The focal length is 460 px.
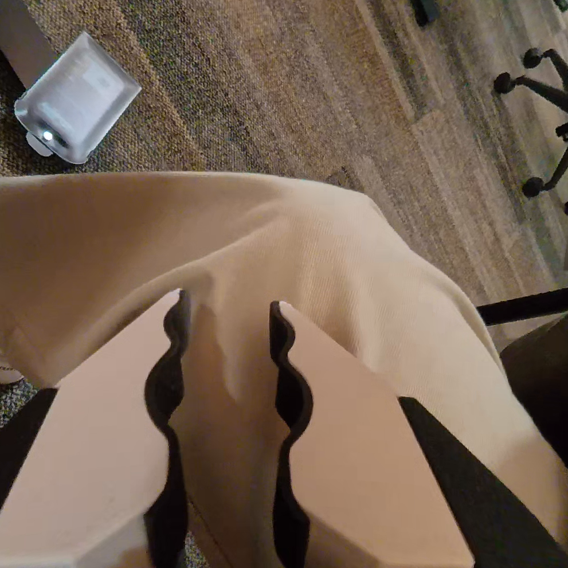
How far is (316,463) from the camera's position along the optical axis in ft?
0.25

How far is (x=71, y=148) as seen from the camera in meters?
0.69

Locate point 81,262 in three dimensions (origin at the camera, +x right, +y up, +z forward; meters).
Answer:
(-0.087, 0.008, 0.190)

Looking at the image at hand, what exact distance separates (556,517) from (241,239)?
0.16m

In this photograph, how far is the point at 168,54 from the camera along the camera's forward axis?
0.90m

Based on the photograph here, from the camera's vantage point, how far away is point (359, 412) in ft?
0.29

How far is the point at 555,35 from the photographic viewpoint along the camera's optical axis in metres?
2.49

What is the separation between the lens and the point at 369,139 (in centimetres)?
128.1

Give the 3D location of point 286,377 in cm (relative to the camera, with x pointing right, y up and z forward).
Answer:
(0.0, -2.2, 10.3)

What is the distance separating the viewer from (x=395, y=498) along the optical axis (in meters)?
0.07

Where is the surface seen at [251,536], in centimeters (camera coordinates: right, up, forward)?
(-1.1, -8.2, 13.8)

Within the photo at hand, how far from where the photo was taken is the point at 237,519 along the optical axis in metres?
0.14

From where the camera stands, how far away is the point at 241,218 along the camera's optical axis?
17.2 centimetres
